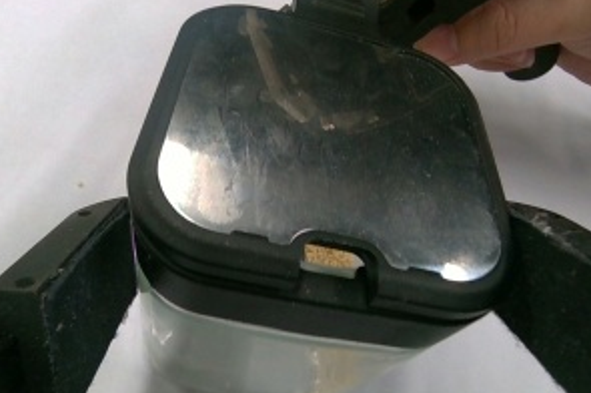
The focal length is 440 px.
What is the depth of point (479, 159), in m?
0.089
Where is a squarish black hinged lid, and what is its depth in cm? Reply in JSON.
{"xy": [313, 147], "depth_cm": 8.2}
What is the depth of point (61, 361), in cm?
7.0
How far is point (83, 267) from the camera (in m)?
0.075
